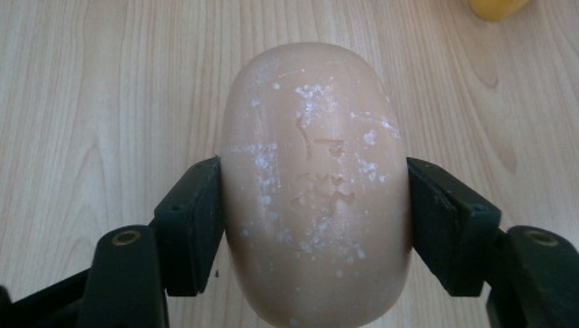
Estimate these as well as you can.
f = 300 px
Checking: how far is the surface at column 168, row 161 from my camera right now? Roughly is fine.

Close to 15 cm.

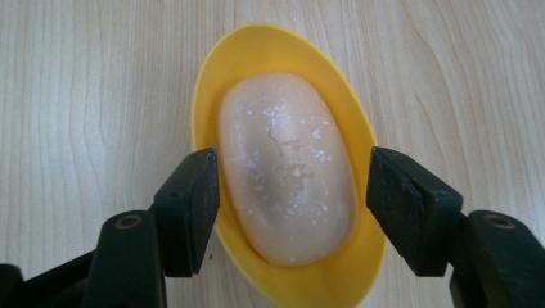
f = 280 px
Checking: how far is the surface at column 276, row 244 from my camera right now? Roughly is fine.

Close to 10 cm.

